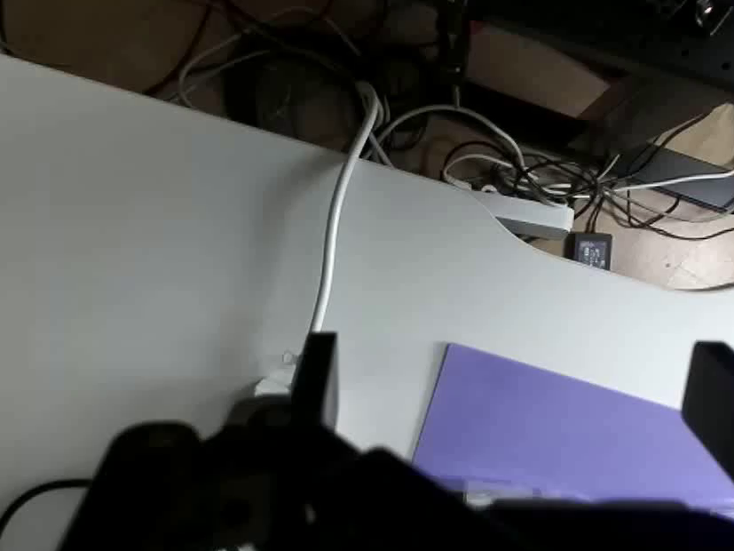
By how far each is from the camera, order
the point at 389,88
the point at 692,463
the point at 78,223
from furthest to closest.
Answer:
the point at 389,88 > the point at 78,223 > the point at 692,463

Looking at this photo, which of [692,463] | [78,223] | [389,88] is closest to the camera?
[692,463]

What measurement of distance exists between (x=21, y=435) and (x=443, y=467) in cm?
36.6

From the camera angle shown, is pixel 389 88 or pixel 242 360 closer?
pixel 242 360

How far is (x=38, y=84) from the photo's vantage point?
550mm

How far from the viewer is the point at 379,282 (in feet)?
1.743

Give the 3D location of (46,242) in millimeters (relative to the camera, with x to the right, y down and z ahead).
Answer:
(-269, -28, 561)

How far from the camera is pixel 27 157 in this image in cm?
55.7

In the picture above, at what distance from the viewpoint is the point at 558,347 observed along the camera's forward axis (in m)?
0.515

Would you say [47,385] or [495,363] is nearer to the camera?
[495,363]

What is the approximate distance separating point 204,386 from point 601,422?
0.328m

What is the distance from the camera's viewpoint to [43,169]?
55.6 centimetres

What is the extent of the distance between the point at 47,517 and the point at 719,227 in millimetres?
1260

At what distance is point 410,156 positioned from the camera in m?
1.295

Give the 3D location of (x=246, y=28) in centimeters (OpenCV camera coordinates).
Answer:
(-24.7, -50.6, 135.8)

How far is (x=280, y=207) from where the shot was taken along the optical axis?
1.768 ft

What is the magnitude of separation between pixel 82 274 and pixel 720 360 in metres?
0.526

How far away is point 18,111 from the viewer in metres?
0.554

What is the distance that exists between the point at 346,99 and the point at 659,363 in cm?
95.9

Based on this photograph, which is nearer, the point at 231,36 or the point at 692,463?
the point at 692,463

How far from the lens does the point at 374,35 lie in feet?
4.341

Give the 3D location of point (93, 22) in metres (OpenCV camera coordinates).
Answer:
(-0.570, -0.528, 1.398)

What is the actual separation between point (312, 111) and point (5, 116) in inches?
32.40
